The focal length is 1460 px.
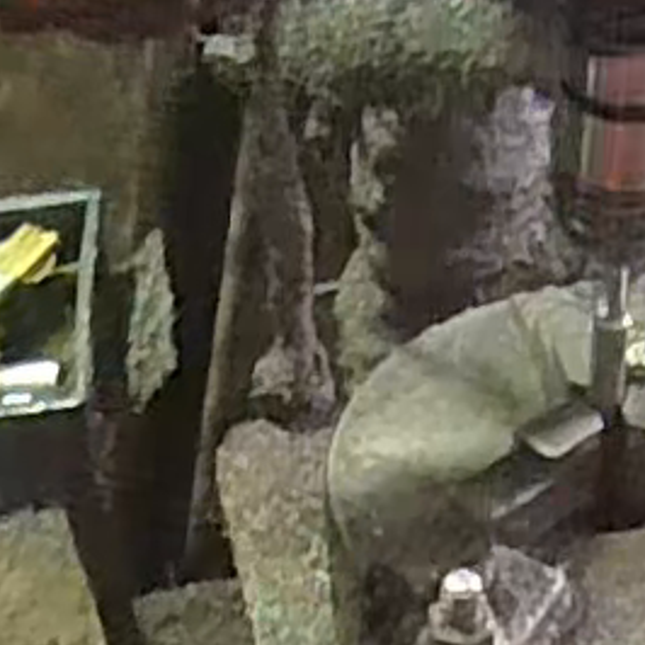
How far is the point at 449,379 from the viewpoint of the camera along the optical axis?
57.9cm

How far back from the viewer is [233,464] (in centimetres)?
65.7

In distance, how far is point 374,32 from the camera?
1.892 feet

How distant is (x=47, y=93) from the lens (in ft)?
4.504

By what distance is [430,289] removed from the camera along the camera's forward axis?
72.1 centimetres

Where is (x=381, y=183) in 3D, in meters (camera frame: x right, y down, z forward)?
(0.027, -0.065, 0.687)

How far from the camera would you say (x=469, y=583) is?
0.430 m

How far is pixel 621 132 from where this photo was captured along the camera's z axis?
43.3cm

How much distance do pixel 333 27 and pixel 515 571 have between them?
0.234 meters

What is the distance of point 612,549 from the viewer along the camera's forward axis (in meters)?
0.510

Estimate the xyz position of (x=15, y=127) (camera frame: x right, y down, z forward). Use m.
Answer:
(-0.296, -0.188, 1.395)

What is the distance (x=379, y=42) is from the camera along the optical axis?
1.890ft

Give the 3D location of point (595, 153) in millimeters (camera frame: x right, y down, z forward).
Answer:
(80, -50, 439)
